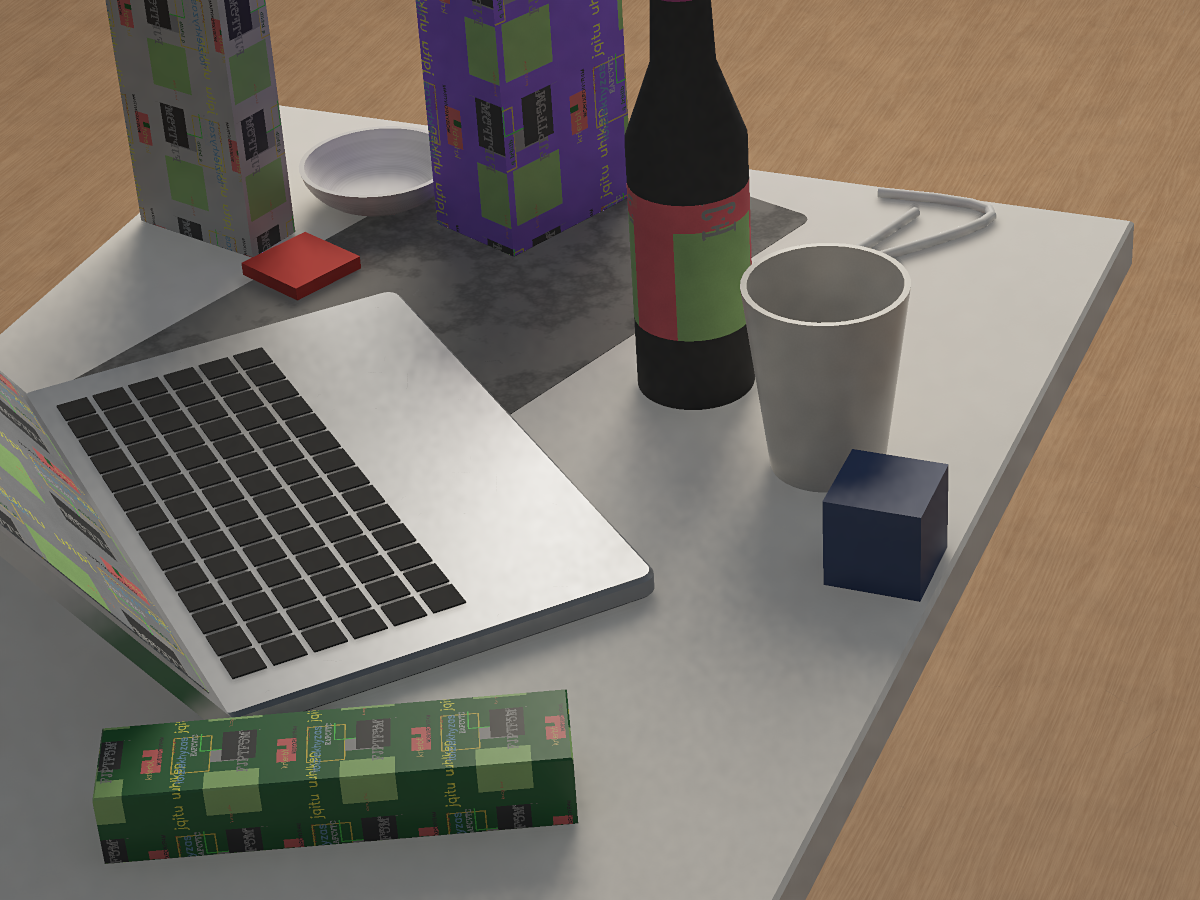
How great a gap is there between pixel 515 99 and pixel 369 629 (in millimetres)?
383

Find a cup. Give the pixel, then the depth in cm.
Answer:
(825,364), 126.8 cm

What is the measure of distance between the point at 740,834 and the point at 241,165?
1.875 feet

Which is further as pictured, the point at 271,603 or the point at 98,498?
the point at 98,498

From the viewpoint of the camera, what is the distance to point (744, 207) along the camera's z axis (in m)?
1.344

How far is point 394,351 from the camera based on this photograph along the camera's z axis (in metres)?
1.428

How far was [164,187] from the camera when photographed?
156.7 centimetres

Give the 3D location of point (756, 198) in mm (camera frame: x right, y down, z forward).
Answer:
(89, -144, 1577)

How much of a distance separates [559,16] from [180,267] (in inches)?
10.08

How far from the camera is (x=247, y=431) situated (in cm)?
136.9

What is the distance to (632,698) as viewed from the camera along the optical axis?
1.190 metres

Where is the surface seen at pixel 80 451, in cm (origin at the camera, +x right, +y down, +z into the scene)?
(-25.6, 0.1, 136.2)

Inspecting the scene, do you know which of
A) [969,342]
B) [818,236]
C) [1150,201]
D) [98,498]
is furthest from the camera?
[1150,201]

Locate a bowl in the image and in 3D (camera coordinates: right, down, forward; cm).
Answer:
(371, 170), at (-13.4, -16.4, 162.1)

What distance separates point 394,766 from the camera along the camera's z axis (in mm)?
1105

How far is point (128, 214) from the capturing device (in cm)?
364.1

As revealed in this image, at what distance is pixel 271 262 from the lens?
5.009ft

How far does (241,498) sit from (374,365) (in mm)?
132

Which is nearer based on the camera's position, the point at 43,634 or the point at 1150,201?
the point at 43,634
